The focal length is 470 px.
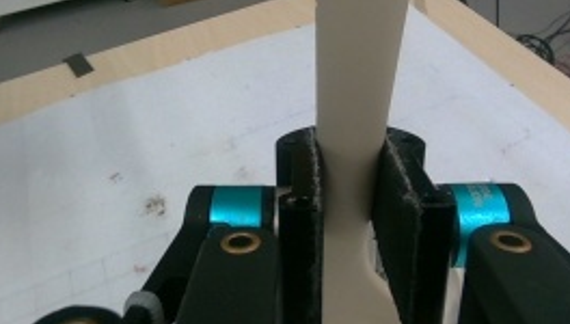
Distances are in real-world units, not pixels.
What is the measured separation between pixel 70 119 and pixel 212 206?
16.57 inches

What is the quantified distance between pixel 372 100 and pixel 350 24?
0.050ft

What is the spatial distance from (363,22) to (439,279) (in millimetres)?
43

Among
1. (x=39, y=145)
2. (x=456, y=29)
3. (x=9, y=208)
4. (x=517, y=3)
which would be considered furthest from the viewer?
(x=517, y=3)

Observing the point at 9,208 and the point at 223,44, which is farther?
the point at 223,44

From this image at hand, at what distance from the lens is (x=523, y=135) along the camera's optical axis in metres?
0.388

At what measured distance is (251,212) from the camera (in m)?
0.081

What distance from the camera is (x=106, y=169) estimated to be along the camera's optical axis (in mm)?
405

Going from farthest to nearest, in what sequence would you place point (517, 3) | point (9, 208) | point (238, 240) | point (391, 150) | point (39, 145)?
1. point (517, 3)
2. point (39, 145)
3. point (9, 208)
4. point (391, 150)
5. point (238, 240)

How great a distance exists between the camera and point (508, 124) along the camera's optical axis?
39.7 cm

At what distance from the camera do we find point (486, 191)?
7.9 centimetres

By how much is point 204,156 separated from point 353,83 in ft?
1.100

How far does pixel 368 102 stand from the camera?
0.271ft

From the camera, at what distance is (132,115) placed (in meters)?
0.450

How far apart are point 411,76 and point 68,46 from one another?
1.577 meters

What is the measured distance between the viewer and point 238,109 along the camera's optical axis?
0.441 m

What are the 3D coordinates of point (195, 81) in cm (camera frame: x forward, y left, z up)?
(47.6, 9.0, 8.2)

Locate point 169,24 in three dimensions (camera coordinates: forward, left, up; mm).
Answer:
(1752, 431, 513)

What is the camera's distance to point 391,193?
87 mm

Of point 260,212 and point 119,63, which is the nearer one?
point 260,212

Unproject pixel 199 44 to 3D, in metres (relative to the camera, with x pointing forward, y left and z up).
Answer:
(0.543, 0.098, 0.136)

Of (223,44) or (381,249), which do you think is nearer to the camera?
(381,249)

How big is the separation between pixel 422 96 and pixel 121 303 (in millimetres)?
304
